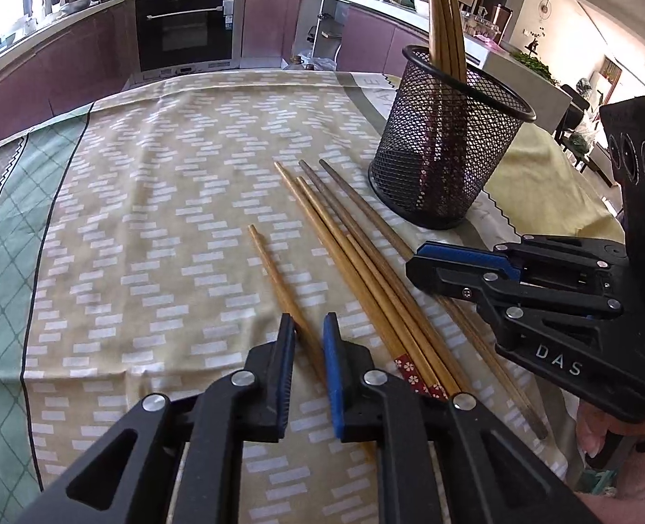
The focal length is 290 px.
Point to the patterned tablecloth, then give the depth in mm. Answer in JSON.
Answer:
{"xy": [138, 234], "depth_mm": 137}

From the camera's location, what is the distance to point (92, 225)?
0.436 ft

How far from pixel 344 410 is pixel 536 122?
3.618 feet

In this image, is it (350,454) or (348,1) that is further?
(348,1)

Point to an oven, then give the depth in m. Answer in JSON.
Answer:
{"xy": [186, 27], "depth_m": 1.412}

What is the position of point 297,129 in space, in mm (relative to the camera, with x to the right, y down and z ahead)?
(-19, -105, 214)

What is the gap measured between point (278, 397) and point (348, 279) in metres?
0.08

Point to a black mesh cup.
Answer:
[445, 145]

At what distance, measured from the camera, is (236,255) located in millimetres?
144

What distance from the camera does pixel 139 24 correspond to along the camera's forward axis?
121.2 centimetres

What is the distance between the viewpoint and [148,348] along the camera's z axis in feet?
0.35

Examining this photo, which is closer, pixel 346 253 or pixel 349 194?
pixel 346 253

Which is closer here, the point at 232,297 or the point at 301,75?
the point at 232,297

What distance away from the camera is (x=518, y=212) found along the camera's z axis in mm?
219

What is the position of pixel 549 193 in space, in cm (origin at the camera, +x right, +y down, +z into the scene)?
(26.8, -7.5, 25.8)

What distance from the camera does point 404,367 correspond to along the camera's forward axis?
124mm

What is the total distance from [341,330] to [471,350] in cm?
7.3

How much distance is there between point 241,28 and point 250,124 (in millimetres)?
2193

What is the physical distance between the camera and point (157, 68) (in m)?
1.59

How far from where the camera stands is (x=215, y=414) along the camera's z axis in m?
0.06
